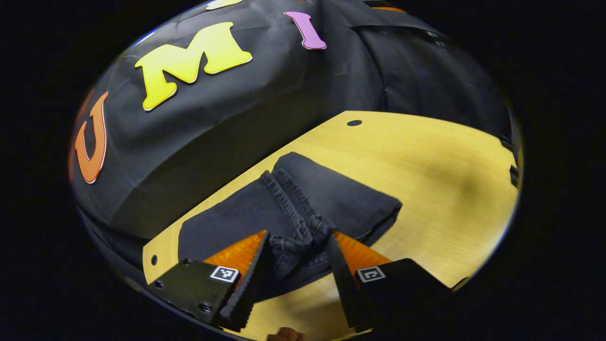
Question: farther from camera: the spot at pixel x=317, y=257 or the spot at pixel x=349, y=253?
Answer: the spot at pixel x=317, y=257

Question: the depth at the spot at pixel x=343, y=123 (metres)?
Answer: 0.50 metres

Question: From where this photo was taken, how far away is the spot at pixel x=239, y=69 (metres)?
Answer: 0.32 metres

Question: Not the pixel distance, the real one: how far is the spot at pixel x=361, y=255 from the spot at pixel x=317, y=257 (metres)?
Answer: 0.07 metres

Question: Can you estimate how far the spot at pixel x=208, y=140 is from the spot at pixel x=371, y=122 (metres)?
Answer: 0.51 metres

